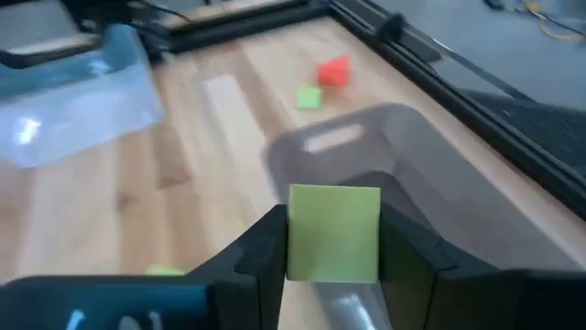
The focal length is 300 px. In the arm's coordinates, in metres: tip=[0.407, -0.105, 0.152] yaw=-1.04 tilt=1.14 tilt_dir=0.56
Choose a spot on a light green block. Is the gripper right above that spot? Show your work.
Light green block: at (334, 232)
Where the gripper would land: (325, 216)
Offset right in the picture ~ 0.003 m
Offset up in the picture ~ -0.013 m
Picture right, in the arm's axes = (cos(yaw), sin(yaw)) = (cos(-1.04), sin(-1.04)) = (0.506, -0.862)
Picture up, in the arm's axes = (-sin(yaw), cos(yaw)) = (0.862, 0.506)
Move = offset right * picture right + offset up * picture up = 0.003 * (0.506, -0.862) + (-0.013) * (0.862, 0.506) = (-0.010, -0.009) m
Goal = tip + move = (0.407, -0.105) + (-0.010, -0.009) = (0.397, -0.114) m
Length of the move = sqrt((-0.010)**2 + (-0.009)**2) = 0.013 m
Lined up (within 0.02 m)? 0.013 < 0.02, so yes
